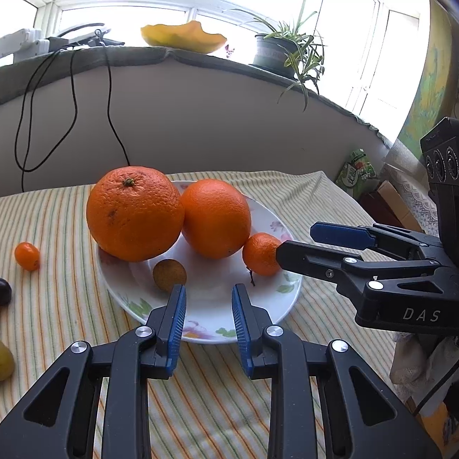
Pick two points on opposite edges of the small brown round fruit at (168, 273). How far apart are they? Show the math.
True span: about 2.5 cm
Opposite edges: (155, 282), (182, 266)
Apparent span = sqrt((182 - 155)^2 + (282 - 266)^2) = 31 px
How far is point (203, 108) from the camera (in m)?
0.388
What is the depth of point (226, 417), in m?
0.106
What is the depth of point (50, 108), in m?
0.250
